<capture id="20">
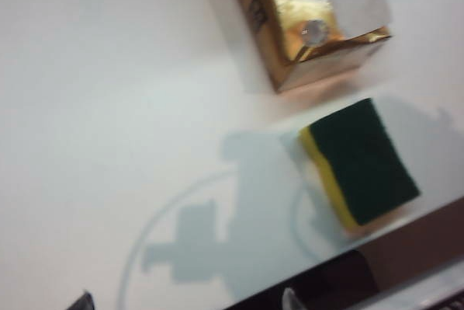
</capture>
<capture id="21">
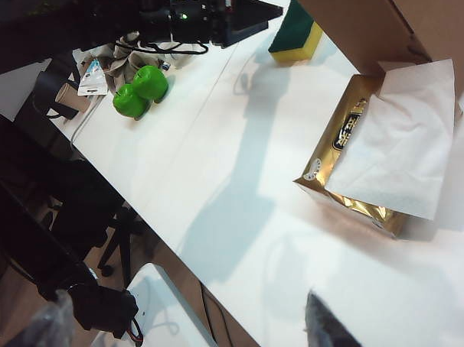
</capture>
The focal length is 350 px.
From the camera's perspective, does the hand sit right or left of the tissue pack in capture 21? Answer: left
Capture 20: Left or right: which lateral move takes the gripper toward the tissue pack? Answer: right
